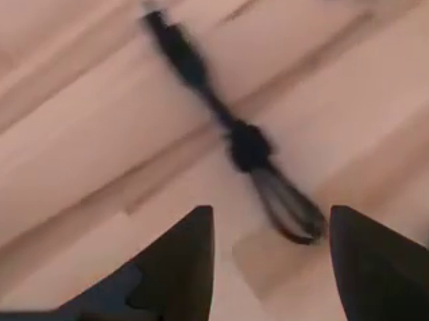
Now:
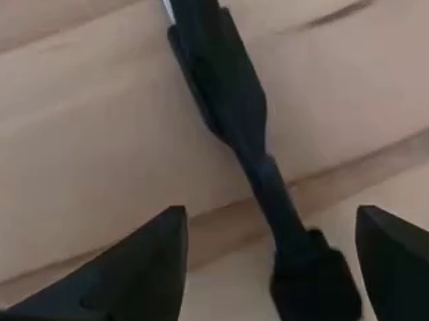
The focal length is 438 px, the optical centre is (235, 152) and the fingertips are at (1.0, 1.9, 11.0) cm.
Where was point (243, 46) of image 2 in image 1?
[195, 39]
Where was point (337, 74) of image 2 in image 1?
[249, 39]
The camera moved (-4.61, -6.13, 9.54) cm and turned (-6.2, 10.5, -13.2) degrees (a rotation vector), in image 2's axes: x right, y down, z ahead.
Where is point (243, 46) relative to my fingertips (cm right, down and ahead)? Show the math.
Same point in image 1: (195, 39)
Lens distortion: small
Without the rotation = (195, 39) rotated by (6.2, -10.5, 13.2) degrees = (144, -33)
Disparity in x = 144 - 243 = -99 px
Pixels from centre = 144 - 235 = -91 px
Depth = (focal length * move right - pixels from centre * move ahead) / disparity = (438 * (-4.61) - (-91) * 9.54) / (-99) = (-2019.18 - (-868.14)) / (-99) = -1151.04 / (-99) = 11.6 cm
Right of the camera = (x - centre x) * depth / focal length = (243 - 235) * 11.6 / 438 = 0.2 cm
Down from the camera = (y - centre y) * depth / focal length = (46 - 152) * 11.6 / 438 = -2.8 cm
Offset = (right, down, depth) - fingertips = (0.2, -2.8, 11.6) - (1.0, 1.9, 11.0) = (-0.8, -4.7, 0.6) cm
If I closed now, would that point be between the fingertips? no
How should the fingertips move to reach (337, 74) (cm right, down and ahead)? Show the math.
Same point in image 1: (249, 39)
Lens distortion: small
Without the rotation = (249, 39) rotated by (6.2, -10.5, 13.2) degrees = (200, -17)
Disparity in x = 200 - 337 = -137 px
Pixels from centre = 200 - 235 = -35 px
Depth = (focal length * move right - pixels from centre * move ahead) / disparity = (438 * (-4.61) - (-35) * 9.54) / (-137) = (-2019.18 - (-333.9)) / (-137) = -1685.28 / (-137) = 12.3 cm
Right of the camera = (x - centre x) * depth / focal length = (337 - 235) * 12.3 / 438 = 2.9 cm
Down from the camera = (y - centre y) * depth / focal length = (74 - 152) * 12.3 / 438 = -2.2 cm
Offset = (right, down, depth) - fingertips = (2.9, -2.2, 12.3) - (1.0, 1.9, 11.0) = (1.9, -4.1, 1.3) cm
If I closed now, would that point be between the fingertips? no
